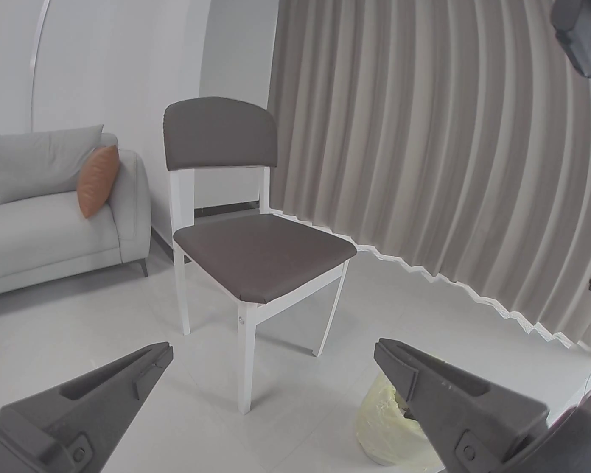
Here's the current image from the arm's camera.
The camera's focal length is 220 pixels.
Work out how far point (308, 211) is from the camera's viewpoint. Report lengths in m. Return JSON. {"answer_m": 2.088}
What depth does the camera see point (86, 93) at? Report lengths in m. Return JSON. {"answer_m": 0.873}
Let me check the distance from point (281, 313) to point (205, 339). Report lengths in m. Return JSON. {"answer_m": 0.347}
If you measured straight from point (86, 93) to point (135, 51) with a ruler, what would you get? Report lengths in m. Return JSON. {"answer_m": 0.428}
